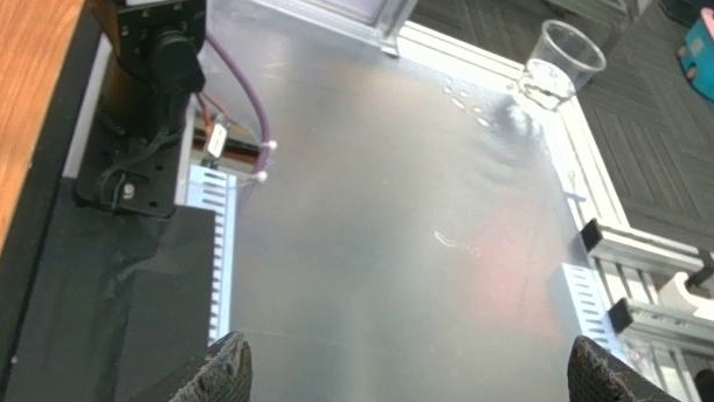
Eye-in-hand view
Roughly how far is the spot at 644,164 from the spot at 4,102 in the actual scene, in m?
Around 2.624 m, point to point.
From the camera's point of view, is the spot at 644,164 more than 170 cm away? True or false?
True.
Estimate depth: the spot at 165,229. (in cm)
About 57.6 cm.
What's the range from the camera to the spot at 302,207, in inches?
Looks like 25.9 in.
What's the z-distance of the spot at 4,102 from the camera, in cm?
The camera is 60.5 cm from the spot at 4,102.
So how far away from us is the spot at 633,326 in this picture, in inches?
About 28.0 in from the camera.
